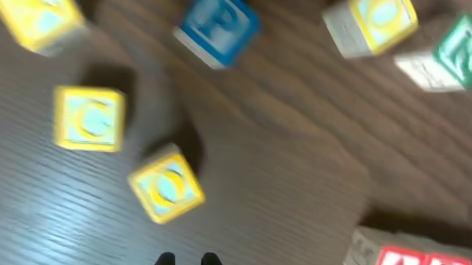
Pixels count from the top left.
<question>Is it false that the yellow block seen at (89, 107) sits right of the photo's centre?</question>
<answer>yes</answer>
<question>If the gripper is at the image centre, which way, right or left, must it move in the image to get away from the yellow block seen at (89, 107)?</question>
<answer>right</answer>
